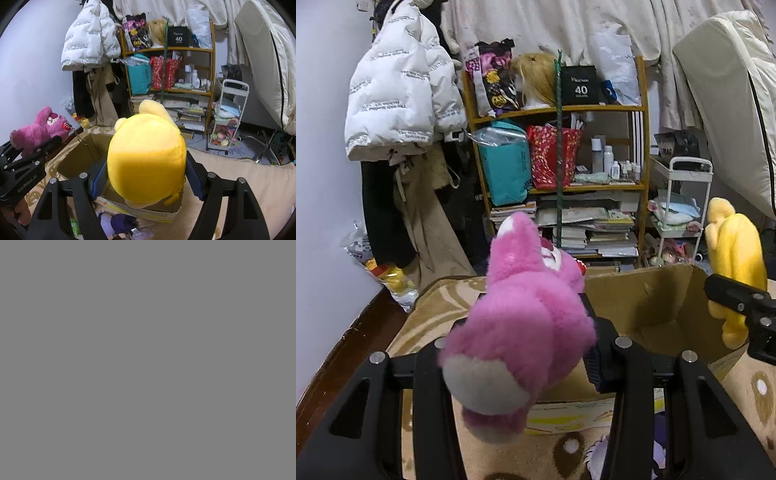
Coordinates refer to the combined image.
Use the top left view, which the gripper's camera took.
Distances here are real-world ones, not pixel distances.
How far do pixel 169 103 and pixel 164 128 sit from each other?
0.87m

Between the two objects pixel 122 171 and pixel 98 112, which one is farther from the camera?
pixel 98 112

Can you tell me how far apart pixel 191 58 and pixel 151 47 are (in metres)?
0.39

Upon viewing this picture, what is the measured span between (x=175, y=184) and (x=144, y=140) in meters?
0.05

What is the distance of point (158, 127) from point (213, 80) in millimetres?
778

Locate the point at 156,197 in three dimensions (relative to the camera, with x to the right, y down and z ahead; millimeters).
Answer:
(8, 67, 87)

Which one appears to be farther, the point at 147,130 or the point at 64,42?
the point at 64,42

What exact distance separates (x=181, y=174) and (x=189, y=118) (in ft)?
2.98

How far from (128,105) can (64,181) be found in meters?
1.06

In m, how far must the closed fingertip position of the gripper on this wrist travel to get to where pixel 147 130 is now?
0.04

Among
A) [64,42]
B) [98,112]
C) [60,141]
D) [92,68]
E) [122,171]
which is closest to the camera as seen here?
[122,171]

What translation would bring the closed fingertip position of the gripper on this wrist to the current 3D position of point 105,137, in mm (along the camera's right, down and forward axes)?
(-107, -1, 143)

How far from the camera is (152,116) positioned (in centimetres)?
10.5

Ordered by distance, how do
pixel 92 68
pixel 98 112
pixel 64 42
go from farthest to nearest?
pixel 98 112 > pixel 92 68 > pixel 64 42

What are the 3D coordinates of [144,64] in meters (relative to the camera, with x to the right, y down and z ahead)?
(-0.025, -0.426, 0.750)

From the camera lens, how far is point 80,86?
0.81 meters

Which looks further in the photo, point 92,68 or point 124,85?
point 124,85

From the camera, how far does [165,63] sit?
0.70 meters

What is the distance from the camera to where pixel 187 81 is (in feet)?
2.75

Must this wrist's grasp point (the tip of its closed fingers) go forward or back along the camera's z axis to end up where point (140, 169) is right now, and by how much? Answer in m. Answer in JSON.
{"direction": "back", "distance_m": 0.042}

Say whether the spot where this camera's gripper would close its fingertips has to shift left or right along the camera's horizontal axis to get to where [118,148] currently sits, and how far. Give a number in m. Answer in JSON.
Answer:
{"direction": "left", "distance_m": 0.026}

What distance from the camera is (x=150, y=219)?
0.17m

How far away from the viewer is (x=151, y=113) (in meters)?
0.12

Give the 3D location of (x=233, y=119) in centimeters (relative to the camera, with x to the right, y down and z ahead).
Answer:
(56.5, -2.4, 59.7)

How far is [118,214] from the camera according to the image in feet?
0.59

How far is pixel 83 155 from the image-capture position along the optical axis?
0.837 feet

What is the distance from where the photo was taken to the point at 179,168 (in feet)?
0.30
